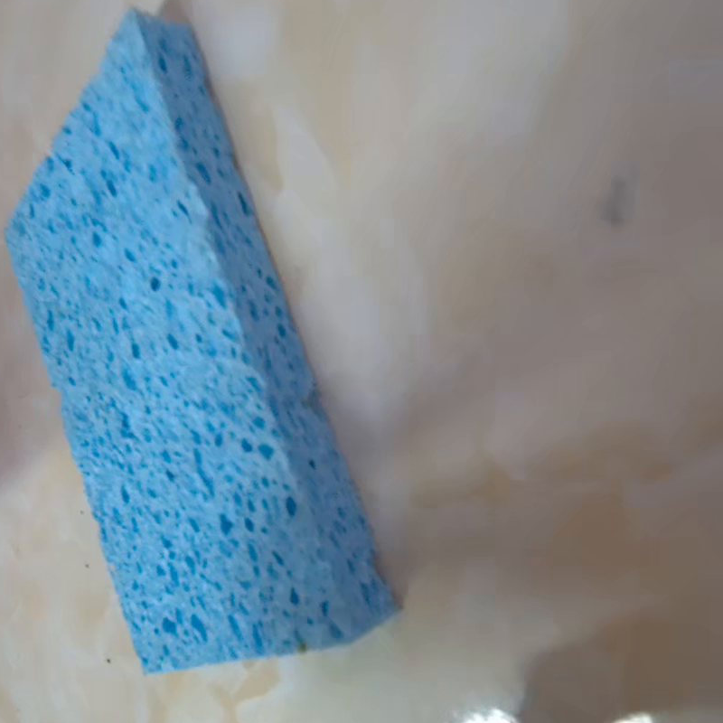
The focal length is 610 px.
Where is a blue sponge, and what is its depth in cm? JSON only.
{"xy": [235, 535], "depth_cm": 12.0}
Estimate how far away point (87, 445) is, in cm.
15.3
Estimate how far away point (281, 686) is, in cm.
14.1
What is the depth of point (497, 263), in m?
0.090
